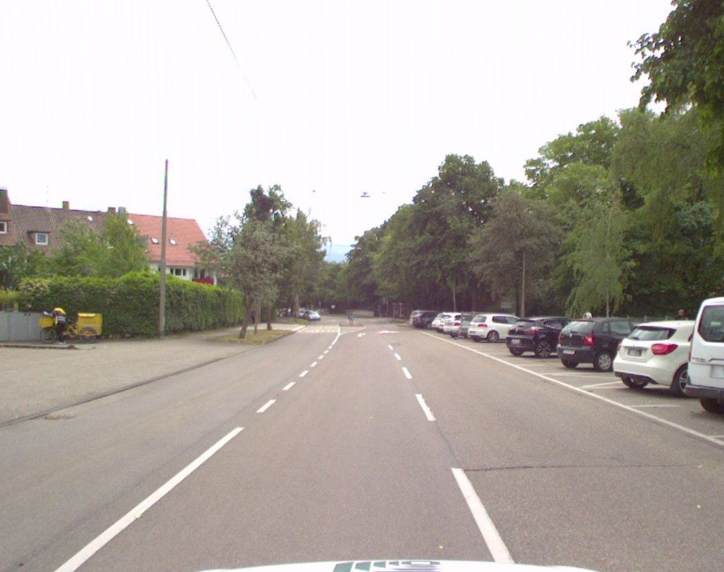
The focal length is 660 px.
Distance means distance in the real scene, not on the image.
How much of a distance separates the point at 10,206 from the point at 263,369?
57.6 meters

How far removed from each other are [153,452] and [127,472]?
93 cm

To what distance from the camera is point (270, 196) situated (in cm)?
4599

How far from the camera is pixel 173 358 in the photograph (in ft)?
69.0

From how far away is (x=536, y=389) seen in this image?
42.4ft

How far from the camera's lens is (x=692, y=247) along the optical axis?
4165 centimetres

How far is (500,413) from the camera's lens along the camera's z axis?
9748 millimetres

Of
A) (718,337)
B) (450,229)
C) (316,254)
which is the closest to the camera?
(718,337)

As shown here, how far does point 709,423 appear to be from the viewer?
28.9ft

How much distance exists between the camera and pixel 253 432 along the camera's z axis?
8.54 meters

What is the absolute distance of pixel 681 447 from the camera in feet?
23.6

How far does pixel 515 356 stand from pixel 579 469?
16.5 metres

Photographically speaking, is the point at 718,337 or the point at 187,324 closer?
the point at 718,337

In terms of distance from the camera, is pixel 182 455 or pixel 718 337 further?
pixel 718 337

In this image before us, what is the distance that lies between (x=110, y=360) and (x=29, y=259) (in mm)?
43873

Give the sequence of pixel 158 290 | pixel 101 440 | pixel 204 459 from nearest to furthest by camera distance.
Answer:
pixel 204 459, pixel 101 440, pixel 158 290

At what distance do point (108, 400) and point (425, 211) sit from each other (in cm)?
4563

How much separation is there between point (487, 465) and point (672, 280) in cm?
4101

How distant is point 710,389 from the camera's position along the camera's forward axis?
941 centimetres

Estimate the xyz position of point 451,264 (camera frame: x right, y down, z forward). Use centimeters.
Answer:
(726, -166, 5298)

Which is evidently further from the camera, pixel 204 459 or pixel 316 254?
pixel 316 254

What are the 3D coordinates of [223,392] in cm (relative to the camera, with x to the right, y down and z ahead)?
(-275, 210, 1309)

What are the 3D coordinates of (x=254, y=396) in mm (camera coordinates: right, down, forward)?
(-2007, 2069, 12308)
